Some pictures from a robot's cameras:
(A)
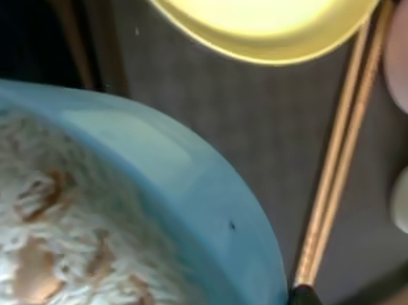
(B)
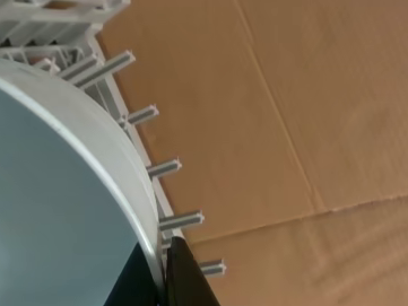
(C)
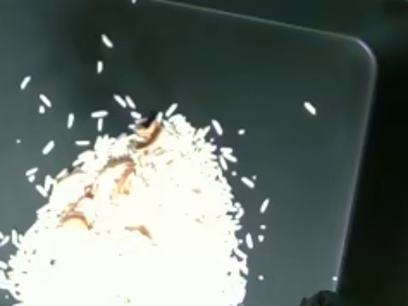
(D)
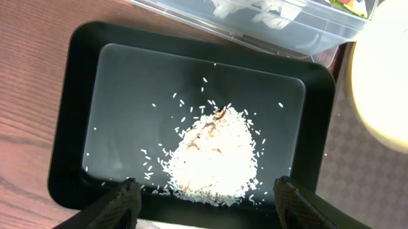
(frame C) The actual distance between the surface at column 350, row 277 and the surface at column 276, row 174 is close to 5.8 cm.
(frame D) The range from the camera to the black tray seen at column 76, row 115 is 21.9 cm.
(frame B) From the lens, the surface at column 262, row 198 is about 43.7 cm away.
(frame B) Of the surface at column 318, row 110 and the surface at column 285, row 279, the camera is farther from the surface at column 285, row 279.
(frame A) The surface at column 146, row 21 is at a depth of 21.5 cm.
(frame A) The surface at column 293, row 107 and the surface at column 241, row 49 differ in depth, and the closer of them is the surface at column 241, row 49.
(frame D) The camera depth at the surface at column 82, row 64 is 21.4 cm.
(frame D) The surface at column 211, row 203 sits 24.7 cm from the camera.
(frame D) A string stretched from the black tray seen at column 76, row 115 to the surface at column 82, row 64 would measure 5.3 cm.
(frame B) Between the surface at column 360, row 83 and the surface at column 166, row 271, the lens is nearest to the surface at column 166, row 271.
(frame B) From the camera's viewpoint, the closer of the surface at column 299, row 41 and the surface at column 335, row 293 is the surface at column 299, row 41.
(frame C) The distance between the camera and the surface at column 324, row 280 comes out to 27.1 cm.
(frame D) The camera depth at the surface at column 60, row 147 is 20.6 cm.
